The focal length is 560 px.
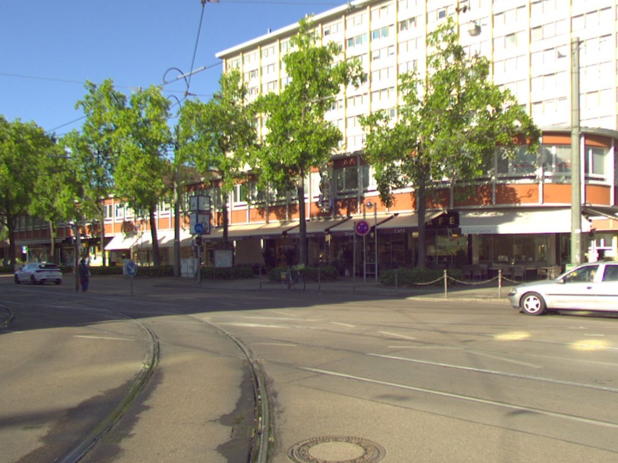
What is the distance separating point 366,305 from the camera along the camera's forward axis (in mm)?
27380

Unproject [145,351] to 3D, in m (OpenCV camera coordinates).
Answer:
(-4.11, 2.95, 14.13)

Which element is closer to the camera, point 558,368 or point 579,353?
point 558,368

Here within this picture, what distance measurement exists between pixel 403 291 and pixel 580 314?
43.0ft

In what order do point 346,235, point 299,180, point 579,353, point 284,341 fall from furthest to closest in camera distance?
point 346,235 > point 299,180 > point 284,341 > point 579,353

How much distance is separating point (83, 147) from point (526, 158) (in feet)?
135

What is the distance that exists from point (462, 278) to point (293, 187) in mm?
11739

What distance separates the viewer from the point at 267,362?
11.7 metres

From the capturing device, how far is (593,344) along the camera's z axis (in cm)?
1268

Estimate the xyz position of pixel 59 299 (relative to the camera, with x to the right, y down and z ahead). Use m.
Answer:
(-15.90, 4.21, 35.98)

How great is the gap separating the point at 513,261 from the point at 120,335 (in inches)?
992

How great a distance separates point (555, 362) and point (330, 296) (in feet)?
74.1

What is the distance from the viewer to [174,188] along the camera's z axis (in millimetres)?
44056

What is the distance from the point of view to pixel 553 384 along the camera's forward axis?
28.2ft

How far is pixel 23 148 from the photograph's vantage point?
65.2 m

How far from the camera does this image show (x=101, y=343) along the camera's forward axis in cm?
1589

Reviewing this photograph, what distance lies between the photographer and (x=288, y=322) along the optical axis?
2057 cm

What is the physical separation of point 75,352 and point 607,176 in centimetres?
2836

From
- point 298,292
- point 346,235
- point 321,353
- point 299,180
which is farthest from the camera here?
point 346,235

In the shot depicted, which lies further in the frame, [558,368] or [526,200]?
[526,200]

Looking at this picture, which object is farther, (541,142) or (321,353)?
(541,142)

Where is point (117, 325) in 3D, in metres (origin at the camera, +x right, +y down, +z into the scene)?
(-7.15, 3.45, 21.05)

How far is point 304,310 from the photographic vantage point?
2578cm
